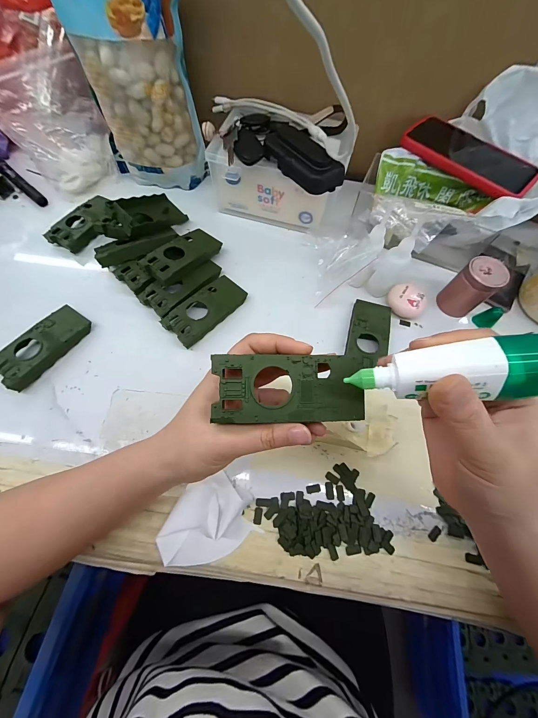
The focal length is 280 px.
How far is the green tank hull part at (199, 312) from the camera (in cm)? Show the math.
Edges: (175, 334), (235, 283)
Physical size ~ 9.8 cm
Apparent size = sqrt((235 - 175)**2 + (334 - 283)**2) = 79 px
Distance = focal length * physical size / apparent size = 280 * 9.8 / 79 = 34.7 cm
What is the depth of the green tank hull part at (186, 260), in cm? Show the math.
Edges: (151, 276), (210, 235)
Physical size ~ 9.3 cm
Apparent size = sqrt((210 - 151)**2 + (276 - 235)**2) = 72 px
Distance = focal length * physical size / apparent size = 280 * 9.3 / 72 = 36.2 cm
